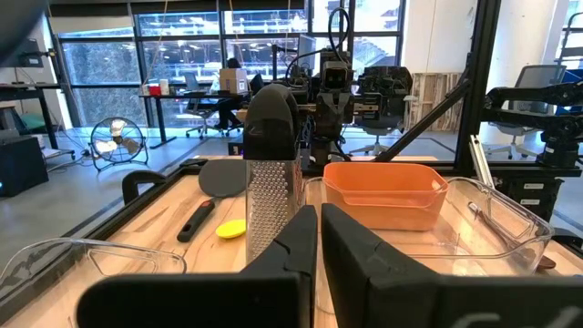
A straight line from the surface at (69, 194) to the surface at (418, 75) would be 4.50 metres long.
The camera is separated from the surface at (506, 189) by 0.74 metres.
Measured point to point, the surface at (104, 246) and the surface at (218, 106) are 3.66 metres apart.
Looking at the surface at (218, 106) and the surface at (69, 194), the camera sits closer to the surface at (69, 194).
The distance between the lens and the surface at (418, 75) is 4.24 metres.
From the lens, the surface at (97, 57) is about 4.62 metres away.
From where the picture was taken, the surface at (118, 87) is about 4.68 metres away.
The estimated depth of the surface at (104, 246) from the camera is 0.46 metres.
